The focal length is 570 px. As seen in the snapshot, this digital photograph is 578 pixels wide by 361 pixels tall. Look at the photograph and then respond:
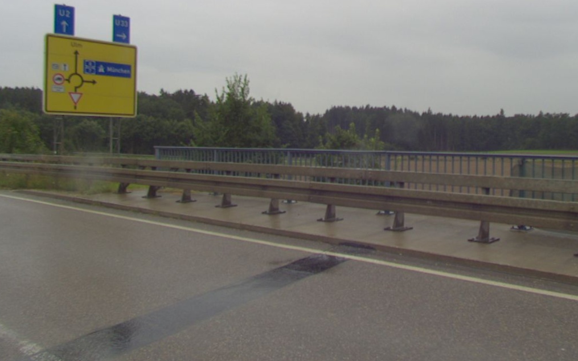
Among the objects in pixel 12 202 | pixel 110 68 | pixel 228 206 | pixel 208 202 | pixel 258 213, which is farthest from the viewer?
pixel 110 68

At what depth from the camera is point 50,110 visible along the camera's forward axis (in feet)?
59.8

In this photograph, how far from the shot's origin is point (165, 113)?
65.0 ft

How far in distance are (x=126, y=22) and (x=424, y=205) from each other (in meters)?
15.4

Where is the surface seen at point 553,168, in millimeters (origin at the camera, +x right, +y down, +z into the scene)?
(3472, -136, 7164)

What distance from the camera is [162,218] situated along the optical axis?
35.3 ft

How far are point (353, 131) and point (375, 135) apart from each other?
80 centimetres

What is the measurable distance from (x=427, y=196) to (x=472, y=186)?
1.92 ft

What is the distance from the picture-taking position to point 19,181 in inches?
686

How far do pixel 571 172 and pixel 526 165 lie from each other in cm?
59

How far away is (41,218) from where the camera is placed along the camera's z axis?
11575mm

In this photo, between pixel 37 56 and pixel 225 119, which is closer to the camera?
pixel 37 56

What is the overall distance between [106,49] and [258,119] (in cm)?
816

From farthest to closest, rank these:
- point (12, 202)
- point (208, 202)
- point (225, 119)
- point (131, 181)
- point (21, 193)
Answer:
point (225, 119), point (21, 193), point (12, 202), point (131, 181), point (208, 202)

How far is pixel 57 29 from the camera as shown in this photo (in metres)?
18.2

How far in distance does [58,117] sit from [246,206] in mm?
10076

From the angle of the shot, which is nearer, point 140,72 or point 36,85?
point 36,85

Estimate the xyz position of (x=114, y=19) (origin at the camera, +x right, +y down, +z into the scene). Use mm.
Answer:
(-5819, -5257, 19421)

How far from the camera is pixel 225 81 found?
24121 millimetres

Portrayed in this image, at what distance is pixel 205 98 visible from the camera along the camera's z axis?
996 inches

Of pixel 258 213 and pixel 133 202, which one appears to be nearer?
pixel 258 213

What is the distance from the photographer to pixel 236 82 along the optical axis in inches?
973

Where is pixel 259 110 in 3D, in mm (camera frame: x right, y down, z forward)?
(-1215, -2964, 24848)
